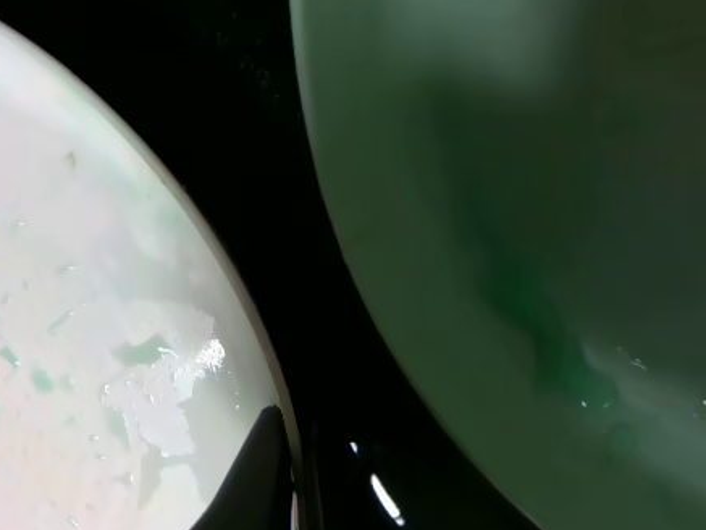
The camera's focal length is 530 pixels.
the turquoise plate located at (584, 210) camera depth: 0.082 m
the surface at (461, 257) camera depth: 0.085 m
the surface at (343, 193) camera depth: 0.083 m
